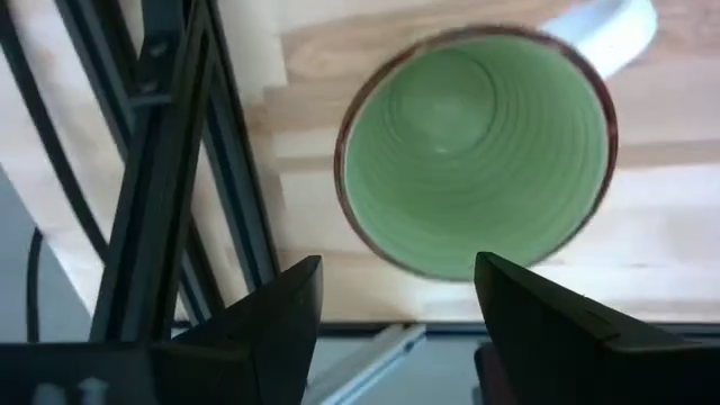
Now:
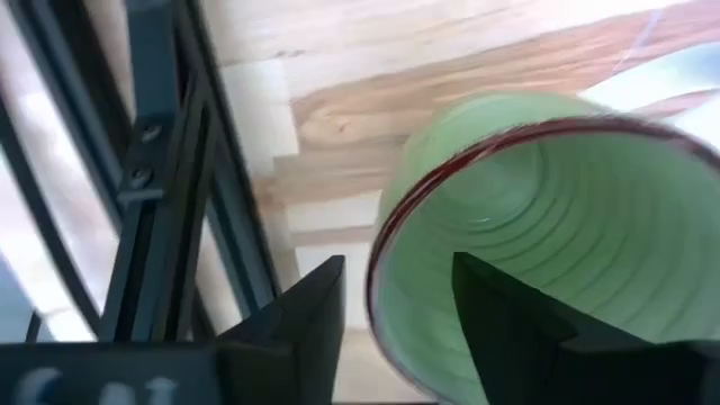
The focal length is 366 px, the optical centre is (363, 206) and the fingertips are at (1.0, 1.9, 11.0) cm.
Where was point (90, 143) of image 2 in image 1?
[99, 68]
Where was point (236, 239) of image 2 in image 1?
[229, 163]
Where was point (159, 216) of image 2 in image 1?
[164, 128]
